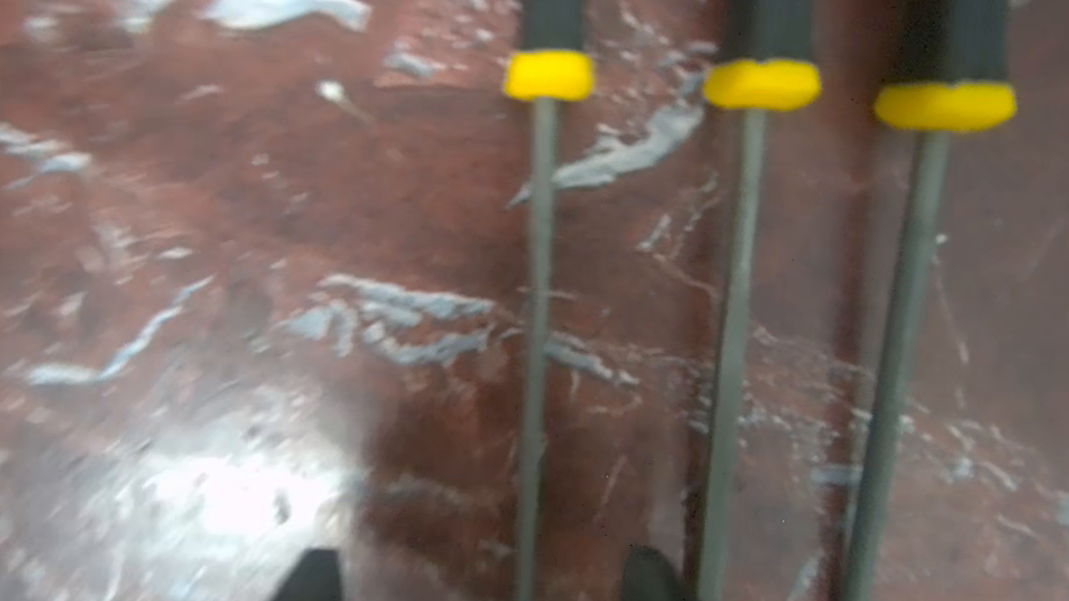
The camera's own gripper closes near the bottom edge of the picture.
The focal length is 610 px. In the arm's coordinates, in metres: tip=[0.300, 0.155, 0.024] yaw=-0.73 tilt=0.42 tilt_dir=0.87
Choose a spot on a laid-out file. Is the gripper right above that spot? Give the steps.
Laid-out file: at (530, 356)
Spot straight below the gripper: (482, 535)
Offset right in the image ≈ 0.008 m
Offset up in the image ≈ 0.031 m
Image right, in the arm's axes = (cos(yaw), sin(yaw)) = (cos(-0.73), sin(-0.73)) = (0.745, -0.667)
Image up, in the arm's axes = (-sin(yaw), cos(yaw)) = (0.667, 0.745)
Move = offset right · image right + offset up · image up = 0.008 · (0.745, -0.667) + 0.031 · (0.667, 0.745) = (0.027, 0.018) m
New position = tip + move = (0.300, 0.155) + (0.027, 0.018) = (0.327, 0.173) m
Distance to move = √(0.027² + 0.018²) = 0.032 m
Lined up (within 0.02 m)? 0.032 ≥ 0.02, so no
